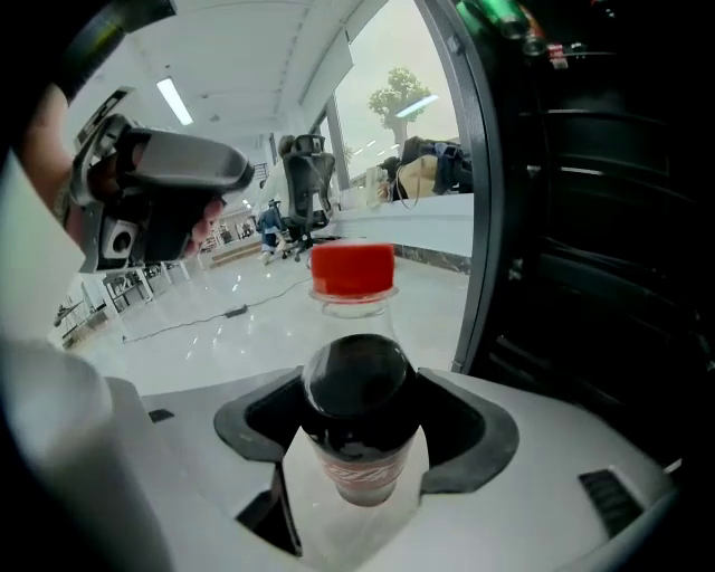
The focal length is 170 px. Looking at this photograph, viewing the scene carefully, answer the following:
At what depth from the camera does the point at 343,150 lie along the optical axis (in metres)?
1.79

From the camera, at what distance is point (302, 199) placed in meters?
1.43

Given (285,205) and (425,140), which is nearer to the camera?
(425,140)

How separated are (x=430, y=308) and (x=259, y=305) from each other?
0.84m

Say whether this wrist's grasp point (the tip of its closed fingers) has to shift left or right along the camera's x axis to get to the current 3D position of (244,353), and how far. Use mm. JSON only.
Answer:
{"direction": "left", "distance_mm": 404}

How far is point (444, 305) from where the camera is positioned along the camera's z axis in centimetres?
62.6

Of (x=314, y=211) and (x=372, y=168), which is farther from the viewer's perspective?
(x=314, y=211)

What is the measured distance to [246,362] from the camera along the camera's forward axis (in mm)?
469

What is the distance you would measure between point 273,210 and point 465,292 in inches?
73.76

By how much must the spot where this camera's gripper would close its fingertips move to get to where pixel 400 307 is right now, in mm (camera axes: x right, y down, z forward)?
(168, 39, 552)

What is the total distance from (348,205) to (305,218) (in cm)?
63.2

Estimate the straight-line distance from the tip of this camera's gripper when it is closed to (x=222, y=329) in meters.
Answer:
0.86

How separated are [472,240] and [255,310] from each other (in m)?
1.14

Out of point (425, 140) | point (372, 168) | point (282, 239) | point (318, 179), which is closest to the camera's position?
point (425, 140)

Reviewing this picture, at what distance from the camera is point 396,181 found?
0.94 metres

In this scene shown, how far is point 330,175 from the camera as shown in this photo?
1.47 m

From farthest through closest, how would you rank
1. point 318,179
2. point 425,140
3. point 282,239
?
point 282,239
point 318,179
point 425,140

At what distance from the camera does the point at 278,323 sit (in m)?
0.66

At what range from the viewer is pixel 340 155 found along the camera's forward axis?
6.061 feet

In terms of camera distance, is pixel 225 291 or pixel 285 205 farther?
pixel 285 205

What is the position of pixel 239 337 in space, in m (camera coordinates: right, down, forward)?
(-0.492, 0.218, 0.592)

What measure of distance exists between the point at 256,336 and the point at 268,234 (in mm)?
1590

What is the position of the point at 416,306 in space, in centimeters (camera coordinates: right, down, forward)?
(22.2, 8.7, 64.9)

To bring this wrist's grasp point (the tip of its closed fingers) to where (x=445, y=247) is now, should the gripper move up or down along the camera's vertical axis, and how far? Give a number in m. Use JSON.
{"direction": "up", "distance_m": 0.258}

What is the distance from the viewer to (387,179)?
107.6cm

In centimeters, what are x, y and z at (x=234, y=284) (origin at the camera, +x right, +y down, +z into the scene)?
(-108.9, -0.4, 127.0)

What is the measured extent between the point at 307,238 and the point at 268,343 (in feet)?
4.90
